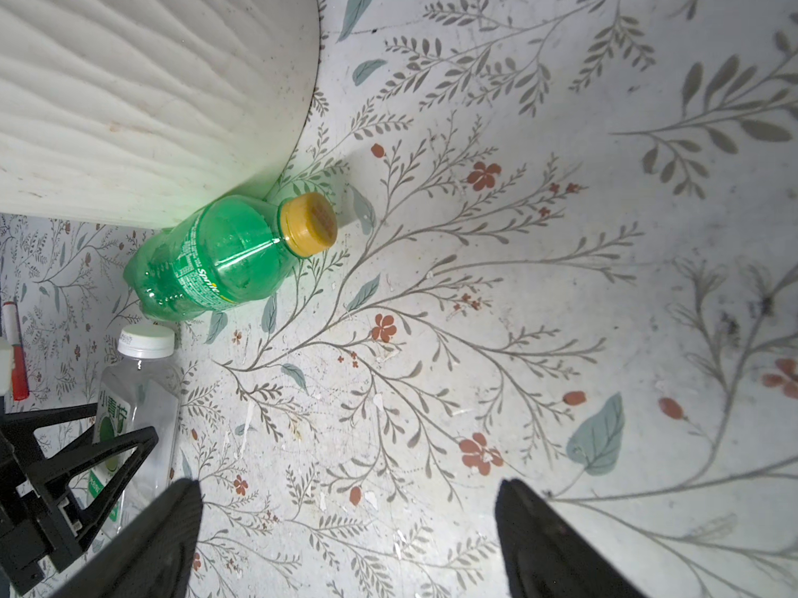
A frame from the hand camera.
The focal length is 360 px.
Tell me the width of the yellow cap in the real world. ~3.0 centimeters
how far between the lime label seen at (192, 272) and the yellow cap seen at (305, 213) ~7.6 centimeters
